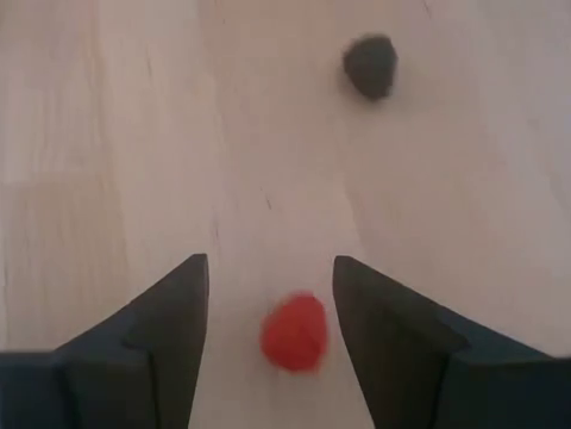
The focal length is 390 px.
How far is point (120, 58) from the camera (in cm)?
17.6
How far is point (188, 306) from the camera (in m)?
0.079
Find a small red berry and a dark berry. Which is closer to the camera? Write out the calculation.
Small red berry: pixel (294, 331), depth ≈ 13.2 cm
Dark berry: pixel (371, 66), depth ≈ 16.5 cm
Depths: 13.2 < 16.5
Closer: small red berry
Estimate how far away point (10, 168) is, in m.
0.160
